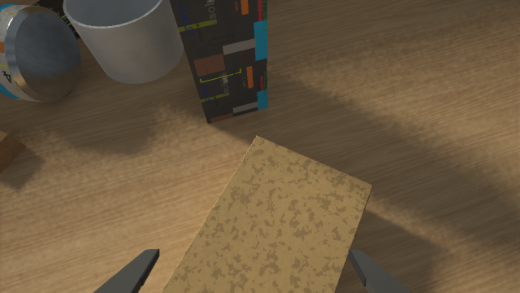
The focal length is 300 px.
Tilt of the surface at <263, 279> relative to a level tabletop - 0°
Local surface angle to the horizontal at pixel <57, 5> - 0°
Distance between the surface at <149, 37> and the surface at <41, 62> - 9.7 cm
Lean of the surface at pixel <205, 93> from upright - 0°
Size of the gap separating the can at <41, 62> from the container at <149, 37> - 0.9 cm
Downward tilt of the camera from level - 60°
